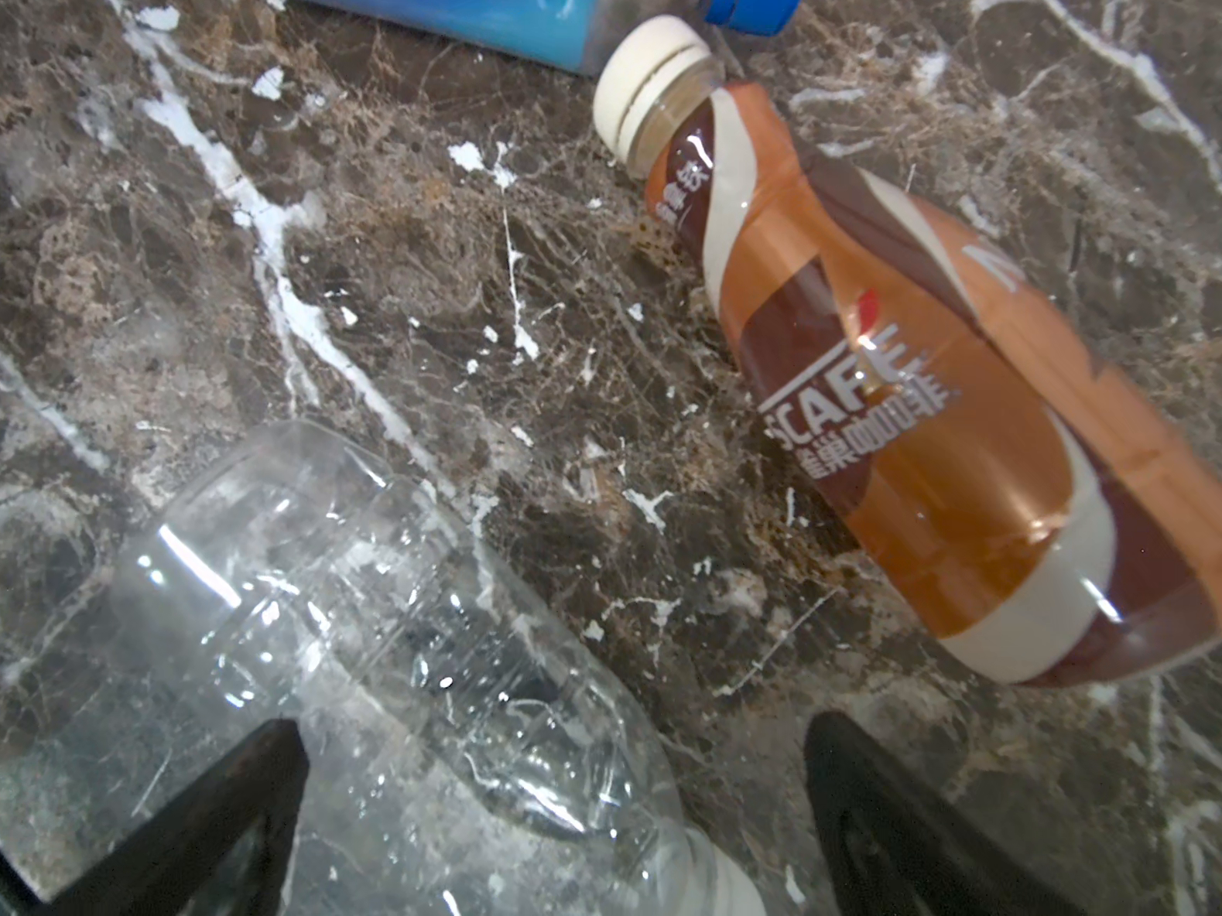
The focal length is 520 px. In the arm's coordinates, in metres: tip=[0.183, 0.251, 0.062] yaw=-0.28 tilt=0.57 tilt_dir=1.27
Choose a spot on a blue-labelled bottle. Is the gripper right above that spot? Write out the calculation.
Blue-labelled bottle: at (563, 28)
Where the gripper would land: (546, 659)
Offset right in the image ≈ 0.005 m
Offset up in the image ≈ 0.169 m
Image right, in the arm's axes = (cos(yaw), sin(yaw)) = (cos(-0.28), sin(-0.28)) = (0.961, -0.276)
Image up, in the arm's axes = (-sin(yaw), cos(yaw)) = (0.276, 0.961)
Move = offset right × image right + offset up × image up = 0.005 × (0.961, -0.276) + 0.169 × (0.276, 0.961) = (0.051, 0.161) m
New position = tip + move = (0.183, 0.251) + (0.051, 0.161) = (0.234, 0.412) m
Length of the move = √(0.051² + 0.161²) = 0.169 m
Lined up (within 0.02 m)? 0.169 ≥ 0.02, so no
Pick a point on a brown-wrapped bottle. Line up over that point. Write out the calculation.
Brown-wrapped bottle: at (1068, 546)
Where the gripper would land: (546, 659)
Offset right in the image ≈ 0.093 m
Offset up in the image ≈ 0.033 m
Image right, in the arm's axes = (cos(yaw), sin(yaw)) = (cos(-0.28), sin(-0.28)) = (0.961, -0.276)
Image up, in the arm's axes = (-sin(yaw), cos(yaw)) = (0.276, 0.961)
Move = offset right × image right + offset up × image up = 0.093 × (0.961, -0.276) + 0.033 × (0.276, 0.961) = (0.098, 0.006) m
New position = tip + move = (0.183, 0.251) + (0.098, 0.006) = (0.281, 0.257) m
Length of the move = √(0.098² + 0.006²) = 0.098 m
Lined up before moving (within 0.02 m)? 0.098 ≥ 0.02, so no
